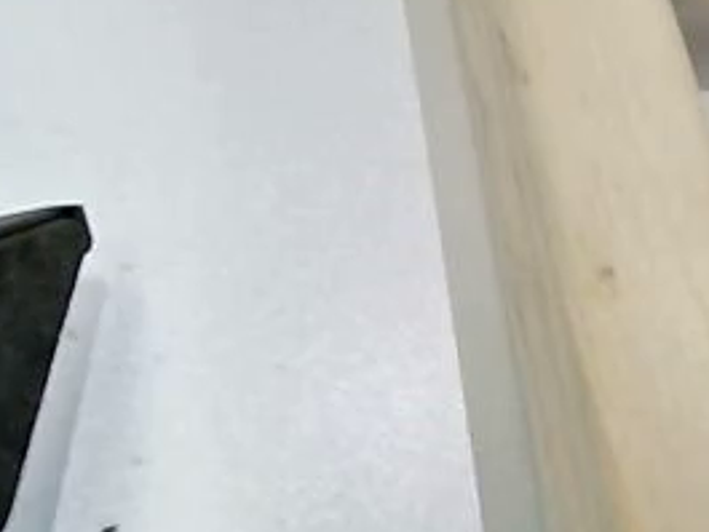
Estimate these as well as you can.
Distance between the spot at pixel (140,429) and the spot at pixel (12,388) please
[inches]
0.9 inches
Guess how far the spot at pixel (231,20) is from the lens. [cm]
13.5 centimeters
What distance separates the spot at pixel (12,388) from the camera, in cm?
8.8 centimeters
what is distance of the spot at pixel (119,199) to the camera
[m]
0.122 meters
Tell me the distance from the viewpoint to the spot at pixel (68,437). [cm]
11.0 centimeters
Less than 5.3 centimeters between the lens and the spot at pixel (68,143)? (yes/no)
No
